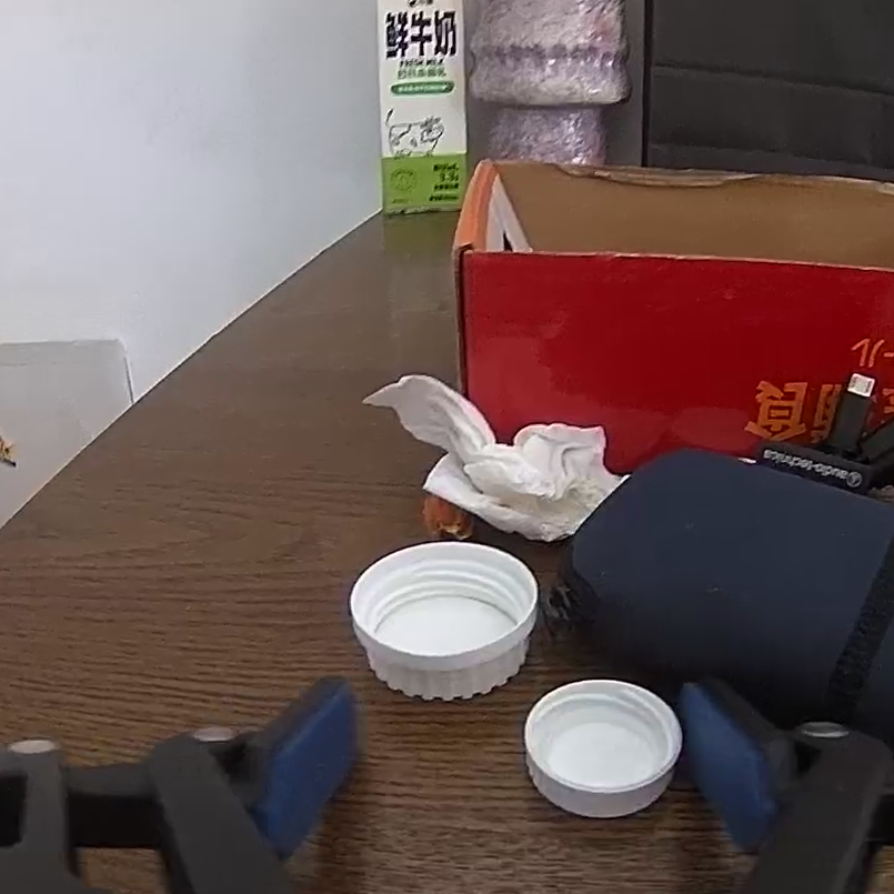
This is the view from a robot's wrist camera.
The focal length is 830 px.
choose left or right: which way must the small white cap at column 603, row 747 move to be horizontally centred in the image?
A) right B) left
B) left
Is the width of the larger white cap at column 442, row 603 smaller than 96 millimetres?
A) No B) Yes
B) Yes
Where is the navy zip case at column 862, row 618 relative to the small white cap at column 603, row 747 in the image, left or right?
A) right B) left
A) right
